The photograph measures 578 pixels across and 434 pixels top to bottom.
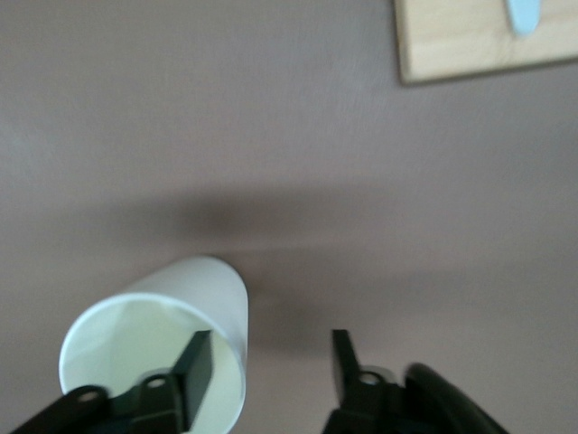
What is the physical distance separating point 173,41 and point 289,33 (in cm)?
6.3

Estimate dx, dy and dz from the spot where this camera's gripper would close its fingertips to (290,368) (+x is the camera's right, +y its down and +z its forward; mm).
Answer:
(10, 39, 65)

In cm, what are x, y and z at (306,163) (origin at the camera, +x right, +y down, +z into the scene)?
(0.9, -3.2, 20.3)

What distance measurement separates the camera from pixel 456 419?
0.092 metres

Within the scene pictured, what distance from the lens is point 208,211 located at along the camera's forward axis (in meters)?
0.209

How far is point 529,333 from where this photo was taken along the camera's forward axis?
0.731 feet

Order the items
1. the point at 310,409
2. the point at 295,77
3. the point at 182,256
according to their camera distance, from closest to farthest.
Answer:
1. the point at 295,77
2. the point at 182,256
3. the point at 310,409

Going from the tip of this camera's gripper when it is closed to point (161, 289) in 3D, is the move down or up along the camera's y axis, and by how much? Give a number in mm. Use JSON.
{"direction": "up", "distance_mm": 30}

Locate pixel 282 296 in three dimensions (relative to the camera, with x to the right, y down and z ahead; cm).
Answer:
(-0.5, 4.9, 21.9)

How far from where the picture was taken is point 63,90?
0.195m

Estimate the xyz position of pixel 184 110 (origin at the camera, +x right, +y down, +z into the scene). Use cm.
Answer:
(-6.0, -6.1, 19.7)

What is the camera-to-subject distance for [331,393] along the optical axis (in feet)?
0.762

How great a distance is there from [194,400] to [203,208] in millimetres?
106

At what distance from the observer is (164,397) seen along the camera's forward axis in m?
0.107

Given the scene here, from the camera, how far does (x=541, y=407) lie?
233mm

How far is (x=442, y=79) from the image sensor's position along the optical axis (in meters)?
0.193

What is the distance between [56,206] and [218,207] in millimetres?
98

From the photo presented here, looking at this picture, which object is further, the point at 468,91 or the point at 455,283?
the point at 455,283

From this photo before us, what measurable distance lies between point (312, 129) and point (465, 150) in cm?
9.0

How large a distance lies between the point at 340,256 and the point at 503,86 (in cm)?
13.3

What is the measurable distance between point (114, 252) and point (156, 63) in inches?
4.49

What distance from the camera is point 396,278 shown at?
0.709 ft

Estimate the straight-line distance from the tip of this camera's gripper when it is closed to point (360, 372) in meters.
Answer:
0.058

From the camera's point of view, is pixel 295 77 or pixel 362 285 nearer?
pixel 295 77

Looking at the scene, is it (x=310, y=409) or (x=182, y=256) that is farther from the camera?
(x=310, y=409)

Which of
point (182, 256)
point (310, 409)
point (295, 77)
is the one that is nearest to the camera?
point (295, 77)

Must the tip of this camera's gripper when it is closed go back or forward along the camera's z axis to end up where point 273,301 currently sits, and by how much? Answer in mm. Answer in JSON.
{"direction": "forward", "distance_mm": 56}
